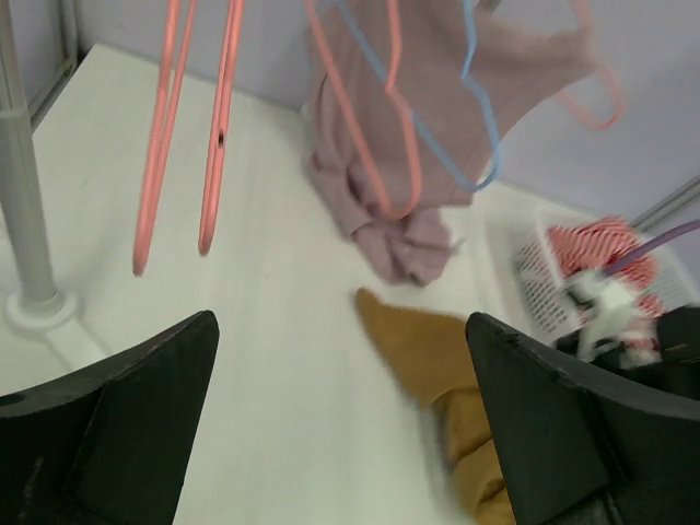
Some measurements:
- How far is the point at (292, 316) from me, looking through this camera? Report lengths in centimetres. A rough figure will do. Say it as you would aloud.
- fifty-three centimetres
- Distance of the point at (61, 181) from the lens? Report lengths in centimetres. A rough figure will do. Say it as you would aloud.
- fifty-one centimetres
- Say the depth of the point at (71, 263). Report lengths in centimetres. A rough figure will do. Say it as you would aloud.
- forty-six centimetres
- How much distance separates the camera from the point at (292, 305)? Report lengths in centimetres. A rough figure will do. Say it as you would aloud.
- fifty-four centimetres
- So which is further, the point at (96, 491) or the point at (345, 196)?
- the point at (345, 196)
